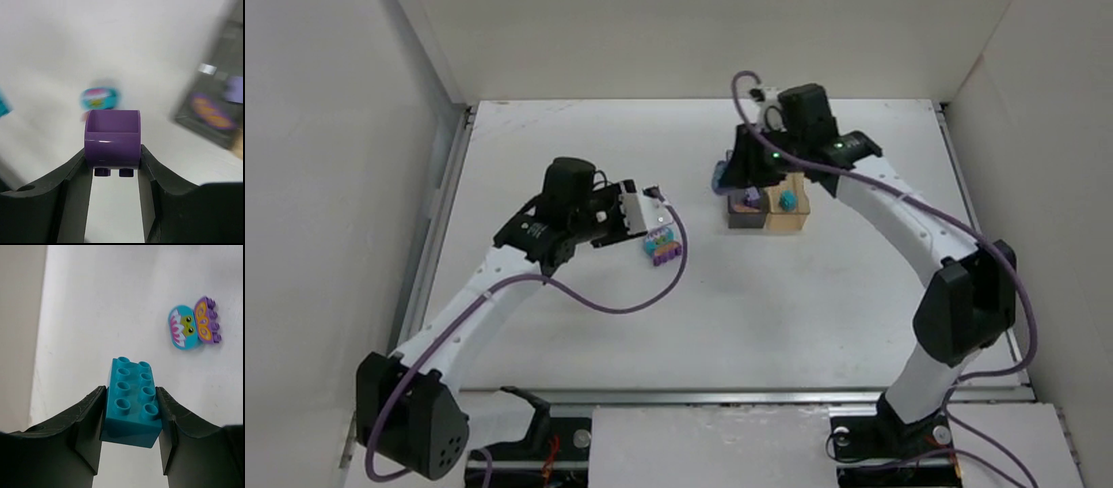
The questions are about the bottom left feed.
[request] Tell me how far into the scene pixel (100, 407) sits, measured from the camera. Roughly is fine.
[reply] ~13 centimeters.
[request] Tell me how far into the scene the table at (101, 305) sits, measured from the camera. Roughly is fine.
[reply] ~40 centimeters.
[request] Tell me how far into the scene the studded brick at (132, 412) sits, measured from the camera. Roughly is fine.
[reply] ~11 centimeters.
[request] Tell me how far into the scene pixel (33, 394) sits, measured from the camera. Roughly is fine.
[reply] ~60 centimeters.
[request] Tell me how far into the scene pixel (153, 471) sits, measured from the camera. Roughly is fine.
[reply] ~36 centimeters.
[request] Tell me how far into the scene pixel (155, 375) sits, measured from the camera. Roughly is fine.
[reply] ~34 centimeters.
